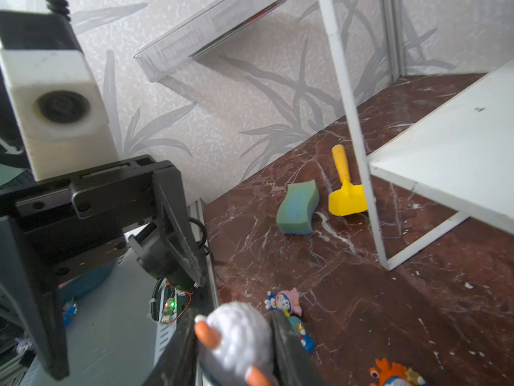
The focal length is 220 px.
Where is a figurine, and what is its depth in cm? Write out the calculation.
Pixel: (234, 333)
Endpoints: (198, 348), (271, 342)
Size in pixels = √((271 − 198)² + (348 − 342)²) = 73 px
True size ≈ 2.5 cm
Depth = focal length × true size / size in pixels = 220 × 2.5 / 73 = 7.5 cm
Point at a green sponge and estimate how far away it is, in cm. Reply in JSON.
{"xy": [294, 217], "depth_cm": 39.6}
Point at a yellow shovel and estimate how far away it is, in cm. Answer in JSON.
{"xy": [347, 200], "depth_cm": 39.7}
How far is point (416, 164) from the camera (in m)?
0.177
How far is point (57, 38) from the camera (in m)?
0.093
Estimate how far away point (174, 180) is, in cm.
16.1
